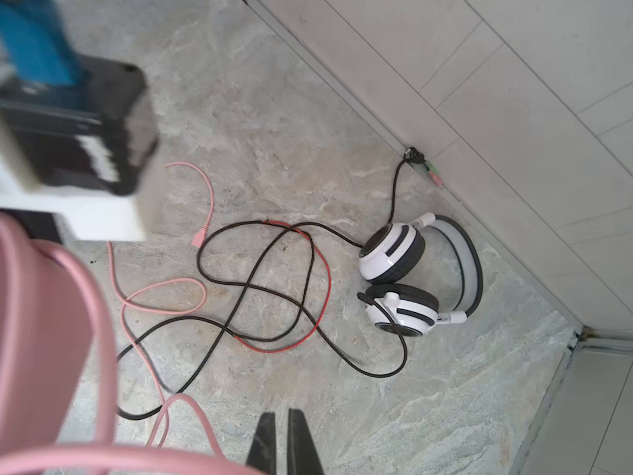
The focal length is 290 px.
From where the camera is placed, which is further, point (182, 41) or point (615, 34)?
point (182, 41)

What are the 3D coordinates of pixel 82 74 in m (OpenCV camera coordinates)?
(-0.066, -0.043, 0.078)

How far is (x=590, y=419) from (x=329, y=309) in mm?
503

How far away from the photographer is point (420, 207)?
56.0 cm

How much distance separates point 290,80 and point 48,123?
0.516 m

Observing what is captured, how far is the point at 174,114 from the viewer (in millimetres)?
453

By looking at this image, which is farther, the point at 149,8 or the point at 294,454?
the point at 149,8

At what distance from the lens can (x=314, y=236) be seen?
48.3 cm

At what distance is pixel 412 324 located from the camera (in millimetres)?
407

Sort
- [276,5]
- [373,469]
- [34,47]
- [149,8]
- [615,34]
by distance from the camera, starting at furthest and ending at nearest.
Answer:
[276,5], [149,8], [373,469], [615,34], [34,47]

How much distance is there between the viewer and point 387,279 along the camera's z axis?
42.4cm

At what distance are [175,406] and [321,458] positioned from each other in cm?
22.4

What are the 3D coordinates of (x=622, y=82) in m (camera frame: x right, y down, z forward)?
(0.326, -0.154, 0.375)

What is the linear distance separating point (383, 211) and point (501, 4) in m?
0.272

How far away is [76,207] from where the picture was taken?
8.3 centimetres

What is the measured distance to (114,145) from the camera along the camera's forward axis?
7.5cm

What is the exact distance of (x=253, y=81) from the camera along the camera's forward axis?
0.509 meters
